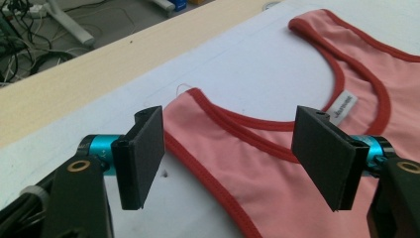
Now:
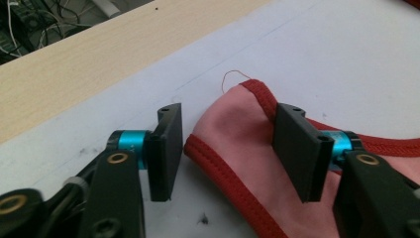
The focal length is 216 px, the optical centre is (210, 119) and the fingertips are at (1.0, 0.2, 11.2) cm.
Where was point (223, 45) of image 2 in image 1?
[178, 67]
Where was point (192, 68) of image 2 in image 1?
[157, 83]
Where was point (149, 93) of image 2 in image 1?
[127, 101]
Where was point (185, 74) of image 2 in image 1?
[153, 88]
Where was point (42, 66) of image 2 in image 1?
[41, 86]
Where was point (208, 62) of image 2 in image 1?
[168, 79]
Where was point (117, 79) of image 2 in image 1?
[102, 93]
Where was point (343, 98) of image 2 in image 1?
[256, 99]
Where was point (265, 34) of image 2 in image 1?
[208, 59]
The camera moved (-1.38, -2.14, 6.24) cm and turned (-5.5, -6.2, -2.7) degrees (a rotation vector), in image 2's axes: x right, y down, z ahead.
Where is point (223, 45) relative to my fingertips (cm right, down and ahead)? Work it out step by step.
Same point in image 1: (178, 67)
Lens distortion: small
Corrected for the turn = (178, 67) rotated by (5.5, 6.2, 2.7) degrees = (204, 44)
Disparity in x = 204 − 223 = -19 px
Pixels from centre = 204 − 210 = -6 px
Depth = (focal length × move right − pixels from centre × move ahead) ÷ disparity = (216 × (-1.38) − (-6) × 6.24) ÷ (-19) = (-298.08 − (-37.44)) ÷ (-19) = -260.64 ÷ (-19) = 13.7 cm
Right of the camera = (x − centre x) × depth ÷ focal length = (223 − 210) × 13.7 ÷ 216 = 0.8 cm
Down from the camera = (y − centre y) × depth ÷ focal length = (45 − 119) × 13.7 ÷ 216 = -4.7 cm
From the fingertips = (right, down, depth) − fingertips = (0.8, -4.7, 13.7) − (1.0, 0.2, 11.2) = (-0.2, -4.9, 2.5) cm
Is that point where the fingertips would close? no
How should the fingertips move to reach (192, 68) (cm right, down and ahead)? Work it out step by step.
Same point in image 1: (157, 83)
Lens distortion: small
Corrected for the turn = (157, 83) rotated by (5.5, 6.2, 2.7) degrees = (183, 60)
Disparity in x = 183 − 192 = -9 px, too small to triangulate
Depth by eye ≈ 13.5 cm
Right of the camera = (x − centre x) × depth ÷ focal length = (192 − 210) × 13.5 ÷ 216 = -1.1 cm
Down from the camera = (y − centre y) × depth ÷ focal length = (68 − 119) × 13.5 ÷ 216 = -3.2 cm
From the fingertips = (right, down, depth) − fingertips = (-1.1, -3.2, 13.5) − (1.0, 0.2, 11.2) = (-2.1, -3.4, 2.3) cm
Is that point where the fingertips would close? no
